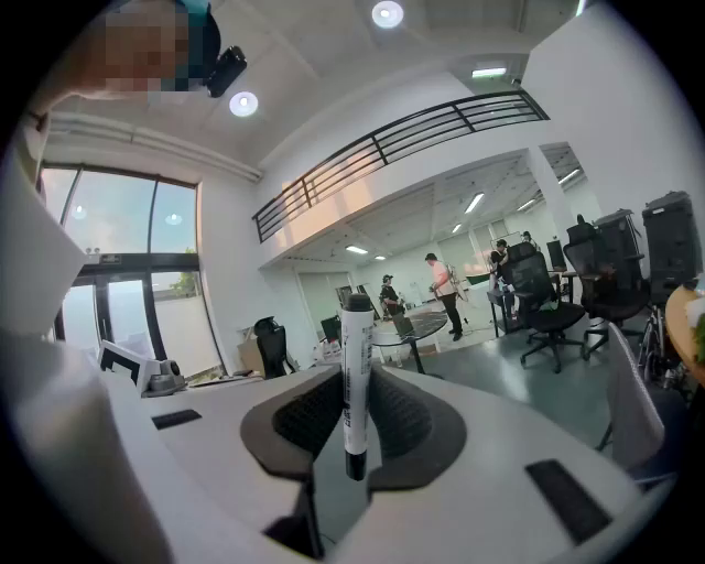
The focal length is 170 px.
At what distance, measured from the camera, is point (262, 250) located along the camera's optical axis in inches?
135.71

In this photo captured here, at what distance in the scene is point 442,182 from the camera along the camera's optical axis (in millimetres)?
2555

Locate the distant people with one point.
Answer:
(442, 289)

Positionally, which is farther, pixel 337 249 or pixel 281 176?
pixel 337 249

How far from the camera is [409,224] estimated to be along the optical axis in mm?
4599

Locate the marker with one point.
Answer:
(356,362)

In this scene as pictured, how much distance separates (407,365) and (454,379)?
957 mm

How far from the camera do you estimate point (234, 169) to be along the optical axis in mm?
3190

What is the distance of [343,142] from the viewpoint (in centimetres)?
272.0

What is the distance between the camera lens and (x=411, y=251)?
6.909 m

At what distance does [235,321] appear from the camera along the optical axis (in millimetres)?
2728

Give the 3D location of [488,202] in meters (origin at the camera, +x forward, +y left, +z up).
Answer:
(4.120, -4.206, 2.557)

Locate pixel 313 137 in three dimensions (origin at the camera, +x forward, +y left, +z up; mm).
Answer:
(2948, 955, 3266)

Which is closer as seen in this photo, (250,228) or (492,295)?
(492,295)

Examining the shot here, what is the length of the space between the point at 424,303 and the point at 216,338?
23.179ft

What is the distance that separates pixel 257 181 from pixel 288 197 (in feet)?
5.920

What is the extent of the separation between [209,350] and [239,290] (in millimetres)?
1313

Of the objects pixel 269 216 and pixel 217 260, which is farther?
pixel 269 216

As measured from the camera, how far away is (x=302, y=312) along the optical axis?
449.8cm
